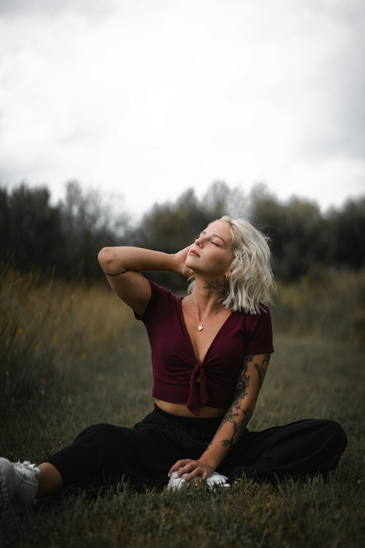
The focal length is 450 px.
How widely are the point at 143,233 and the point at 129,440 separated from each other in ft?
62.2

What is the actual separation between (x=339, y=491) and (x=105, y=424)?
128 centimetres

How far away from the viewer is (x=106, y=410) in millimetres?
4375

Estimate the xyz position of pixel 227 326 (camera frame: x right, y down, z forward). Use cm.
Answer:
(26, 30, 256)

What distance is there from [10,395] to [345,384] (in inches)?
182

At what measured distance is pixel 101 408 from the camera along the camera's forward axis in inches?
176

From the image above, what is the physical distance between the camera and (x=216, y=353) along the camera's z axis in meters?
2.48

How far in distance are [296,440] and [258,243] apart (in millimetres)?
1138

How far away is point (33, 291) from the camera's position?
202 inches

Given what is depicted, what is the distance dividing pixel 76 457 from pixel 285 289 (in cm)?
1345

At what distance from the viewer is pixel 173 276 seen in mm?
19734

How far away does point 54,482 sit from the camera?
2014mm

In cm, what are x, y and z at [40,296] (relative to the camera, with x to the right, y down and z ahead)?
(-168, 27, 532)

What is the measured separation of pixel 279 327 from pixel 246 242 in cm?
1147

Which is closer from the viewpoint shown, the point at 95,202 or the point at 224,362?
the point at 224,362

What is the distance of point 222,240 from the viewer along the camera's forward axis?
2.63m

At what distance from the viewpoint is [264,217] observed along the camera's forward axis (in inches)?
887

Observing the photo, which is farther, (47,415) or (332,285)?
(332,285)

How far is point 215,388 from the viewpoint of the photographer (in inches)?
98.4

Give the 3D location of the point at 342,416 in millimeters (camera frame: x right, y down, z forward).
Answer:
(1652, 1471, 4633)

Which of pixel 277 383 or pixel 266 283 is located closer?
pixel 266 283

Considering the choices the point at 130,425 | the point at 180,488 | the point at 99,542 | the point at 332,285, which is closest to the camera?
the point at 99,542

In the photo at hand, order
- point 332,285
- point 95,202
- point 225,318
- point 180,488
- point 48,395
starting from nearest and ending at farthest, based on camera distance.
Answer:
point 180,488, point 225,318, point 48,395, point 332,285, point 95,202
